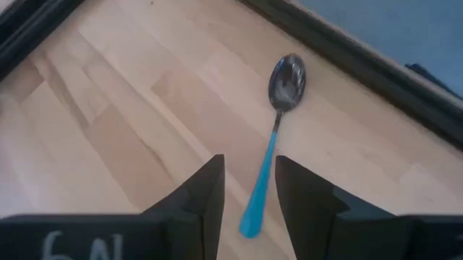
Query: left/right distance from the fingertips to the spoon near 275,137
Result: 32 millimeters to the right
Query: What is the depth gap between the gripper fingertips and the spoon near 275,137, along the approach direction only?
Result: 109 millimeters
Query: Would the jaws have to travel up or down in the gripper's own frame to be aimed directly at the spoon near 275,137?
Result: down
